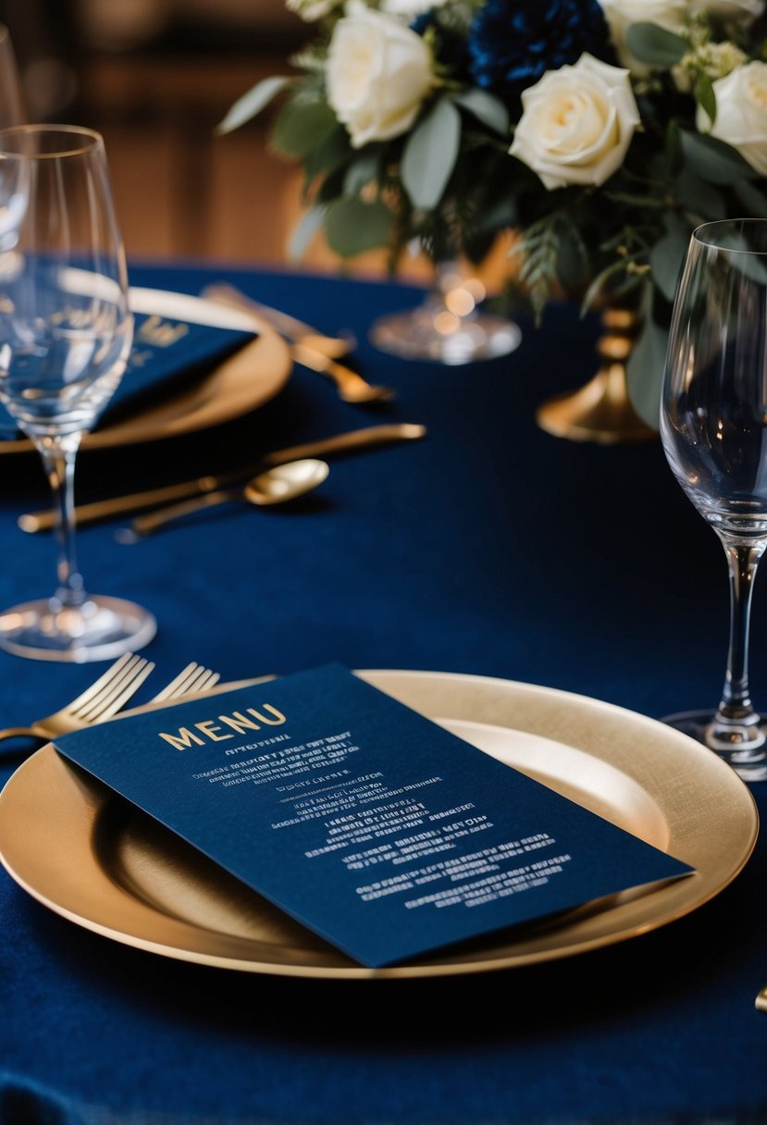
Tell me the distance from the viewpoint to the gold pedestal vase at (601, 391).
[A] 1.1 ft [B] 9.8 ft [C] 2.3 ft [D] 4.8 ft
D
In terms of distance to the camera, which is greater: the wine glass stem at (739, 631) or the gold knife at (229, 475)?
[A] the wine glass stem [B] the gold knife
B
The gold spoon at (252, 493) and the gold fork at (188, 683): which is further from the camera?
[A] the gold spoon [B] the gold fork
A
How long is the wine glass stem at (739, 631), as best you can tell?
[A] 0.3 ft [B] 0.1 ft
A
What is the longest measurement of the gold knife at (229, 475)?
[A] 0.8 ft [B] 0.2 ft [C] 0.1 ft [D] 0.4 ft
A
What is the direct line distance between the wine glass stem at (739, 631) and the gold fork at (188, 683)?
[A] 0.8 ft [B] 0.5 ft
A
